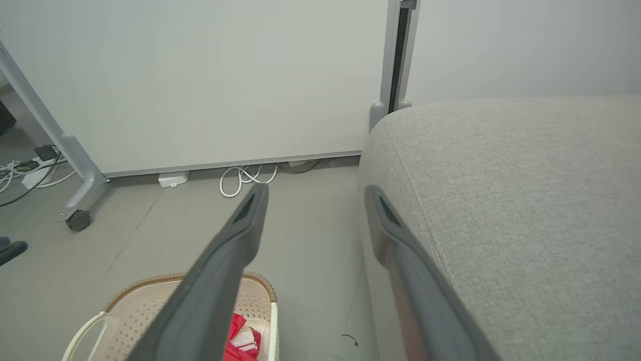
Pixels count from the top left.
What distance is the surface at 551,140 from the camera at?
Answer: About 28.7 centimeters.
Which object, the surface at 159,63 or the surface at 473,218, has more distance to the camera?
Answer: The surface at 159,63.
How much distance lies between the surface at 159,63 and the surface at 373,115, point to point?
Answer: About 58.8 centimeters.
